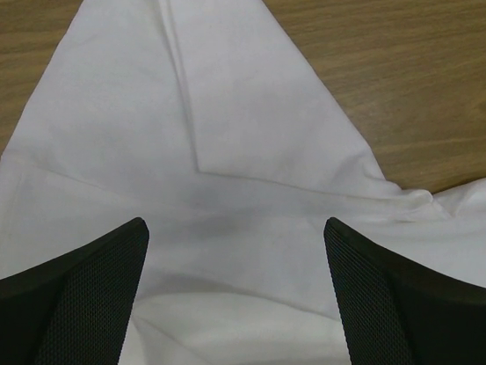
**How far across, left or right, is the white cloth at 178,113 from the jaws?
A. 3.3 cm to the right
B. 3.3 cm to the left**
B

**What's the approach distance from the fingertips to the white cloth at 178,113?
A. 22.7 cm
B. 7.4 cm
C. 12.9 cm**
B

